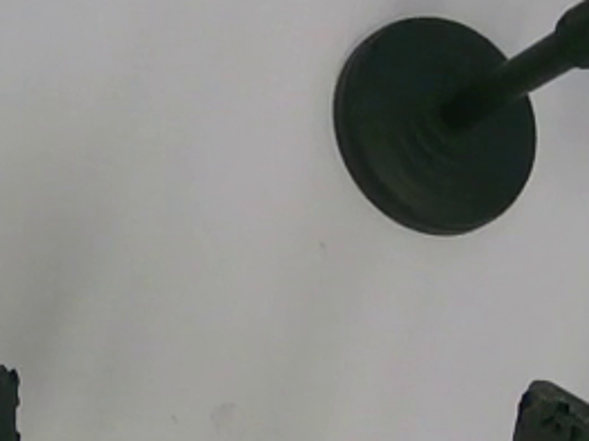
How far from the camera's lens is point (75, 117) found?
0.37 meters

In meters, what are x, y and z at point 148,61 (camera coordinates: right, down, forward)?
(-0.065, -0.070, 0.393)

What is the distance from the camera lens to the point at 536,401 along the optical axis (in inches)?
5.31

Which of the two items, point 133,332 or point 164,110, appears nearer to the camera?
point 133,332

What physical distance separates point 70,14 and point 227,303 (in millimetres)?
142

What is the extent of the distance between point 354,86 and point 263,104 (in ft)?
0.15

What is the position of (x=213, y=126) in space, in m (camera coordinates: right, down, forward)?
(-0.036, -0.042, 0.398)

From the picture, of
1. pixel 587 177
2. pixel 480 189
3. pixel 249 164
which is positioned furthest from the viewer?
pixel 587 177

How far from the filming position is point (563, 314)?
1.483ft

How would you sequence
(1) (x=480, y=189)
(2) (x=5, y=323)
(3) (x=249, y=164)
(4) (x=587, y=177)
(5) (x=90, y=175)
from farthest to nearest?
(4) (x=587, y=177)
(1) (x=480, y=189)
(3) (x=249, y=164)
(5) (x=90, y=175)
(2) (x=5, y=323)

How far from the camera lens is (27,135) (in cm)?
36.4

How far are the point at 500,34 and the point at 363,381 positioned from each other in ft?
0.67

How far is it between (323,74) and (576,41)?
12.8 cm

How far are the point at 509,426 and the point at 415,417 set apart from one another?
53 mm

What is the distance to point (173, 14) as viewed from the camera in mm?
403

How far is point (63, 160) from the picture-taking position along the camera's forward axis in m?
0.37

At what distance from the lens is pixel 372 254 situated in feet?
1.36

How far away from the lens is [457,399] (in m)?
0.42

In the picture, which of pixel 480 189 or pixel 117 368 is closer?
pixel 117 368

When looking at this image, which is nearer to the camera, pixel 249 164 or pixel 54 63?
pixel 54 63

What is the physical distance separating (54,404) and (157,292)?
2.48 inches

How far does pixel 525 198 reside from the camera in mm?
459

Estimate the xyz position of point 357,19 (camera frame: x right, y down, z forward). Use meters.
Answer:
(0.031, -0.099, 0.442)
